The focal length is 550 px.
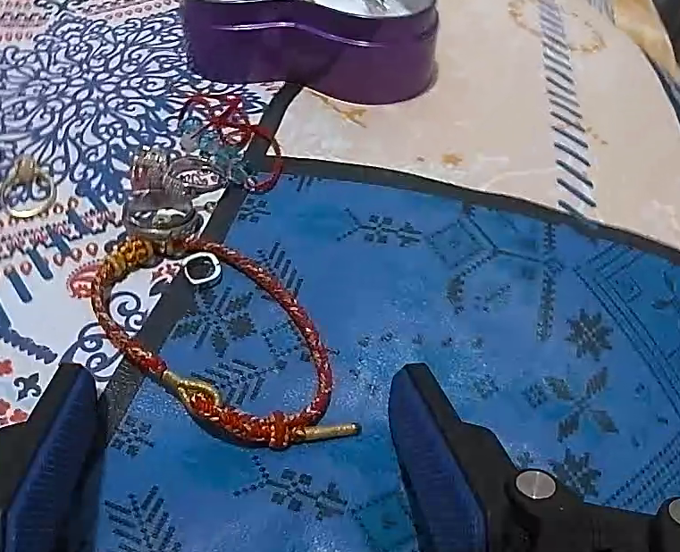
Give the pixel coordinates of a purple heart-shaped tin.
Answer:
(314,24)

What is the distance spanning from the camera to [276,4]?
175 mm

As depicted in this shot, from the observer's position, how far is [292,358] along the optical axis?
0.424 feet

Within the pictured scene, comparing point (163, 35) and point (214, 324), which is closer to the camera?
point (214, 324)

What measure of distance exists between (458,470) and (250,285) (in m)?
0.08

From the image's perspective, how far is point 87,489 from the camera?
0.10 m

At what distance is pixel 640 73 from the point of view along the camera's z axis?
22.9 cm

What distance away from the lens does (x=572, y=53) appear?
226 mm

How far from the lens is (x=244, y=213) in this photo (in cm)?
15.7

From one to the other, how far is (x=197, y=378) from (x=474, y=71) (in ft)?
0.53

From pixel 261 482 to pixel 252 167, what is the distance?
0.10 meters

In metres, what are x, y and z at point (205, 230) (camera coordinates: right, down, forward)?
(-0.038, -0.013, 0.153)

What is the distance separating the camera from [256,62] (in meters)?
0.19

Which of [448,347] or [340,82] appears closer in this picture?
[448,347]

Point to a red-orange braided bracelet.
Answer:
(220,346)

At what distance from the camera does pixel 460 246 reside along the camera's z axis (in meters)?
0.15

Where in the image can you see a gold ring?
[25,191]

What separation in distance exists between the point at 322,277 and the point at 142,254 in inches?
1.96

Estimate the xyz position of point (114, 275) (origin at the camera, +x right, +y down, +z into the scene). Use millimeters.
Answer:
(-60, 0, 139)

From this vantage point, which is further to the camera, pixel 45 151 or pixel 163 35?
pixel 163 35
